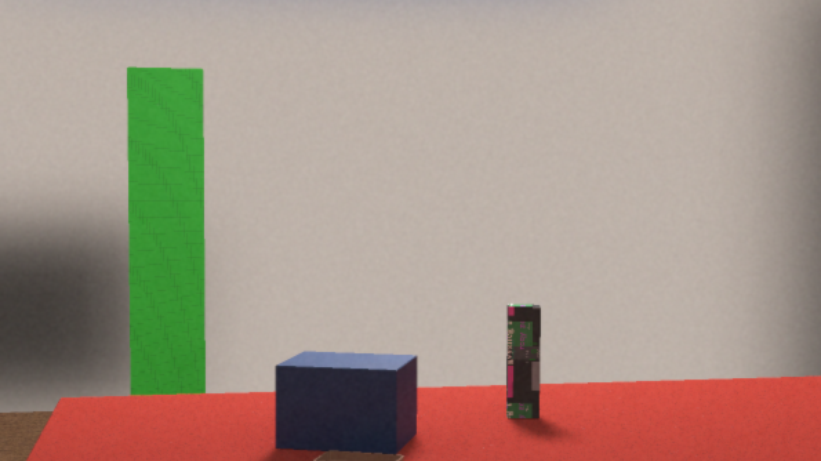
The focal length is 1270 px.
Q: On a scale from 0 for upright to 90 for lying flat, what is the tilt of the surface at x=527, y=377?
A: 0°
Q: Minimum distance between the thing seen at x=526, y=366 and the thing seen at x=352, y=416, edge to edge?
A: 123 millimetres
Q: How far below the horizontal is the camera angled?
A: 3°
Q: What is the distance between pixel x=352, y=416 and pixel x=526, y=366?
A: 238 millimetres
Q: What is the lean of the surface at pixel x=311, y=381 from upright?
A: 0°
